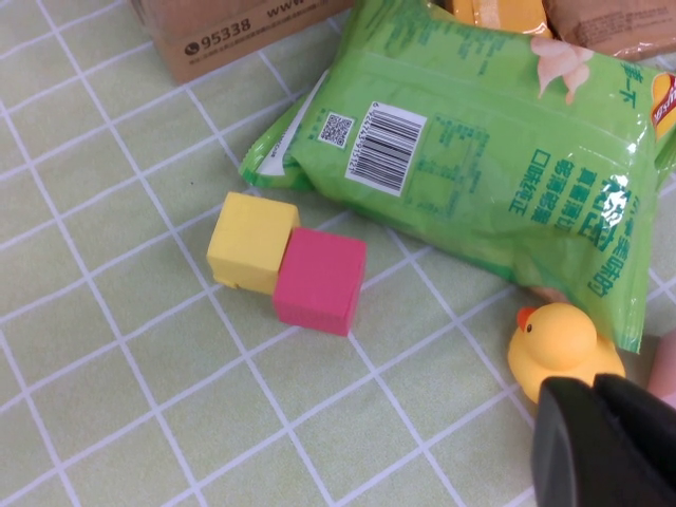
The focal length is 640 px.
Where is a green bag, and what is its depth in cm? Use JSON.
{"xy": [514, 150], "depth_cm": 28.8}
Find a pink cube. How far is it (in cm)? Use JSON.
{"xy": [315, 296], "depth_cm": 29.3}
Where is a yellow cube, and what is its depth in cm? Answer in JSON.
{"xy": [255, 226], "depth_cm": 30.8}
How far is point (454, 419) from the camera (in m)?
0.306
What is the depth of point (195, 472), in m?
0.299
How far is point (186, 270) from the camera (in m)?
0.340
